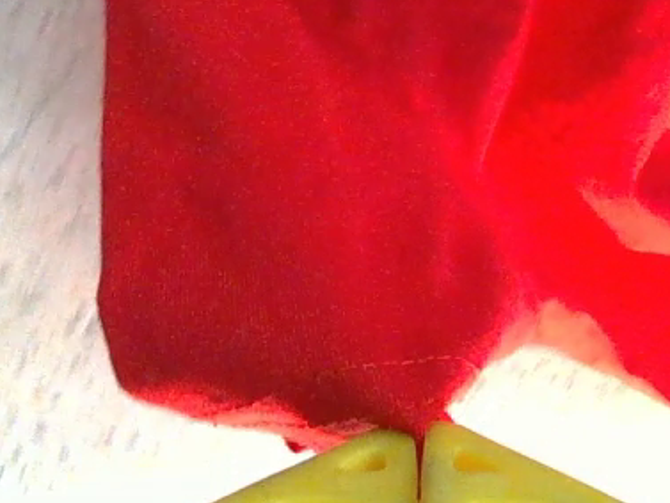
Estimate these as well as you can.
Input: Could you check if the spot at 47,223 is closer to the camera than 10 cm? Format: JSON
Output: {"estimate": false}
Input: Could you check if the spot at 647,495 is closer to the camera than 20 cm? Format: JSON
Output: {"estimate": false}
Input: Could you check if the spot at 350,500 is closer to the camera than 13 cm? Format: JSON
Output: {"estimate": true}
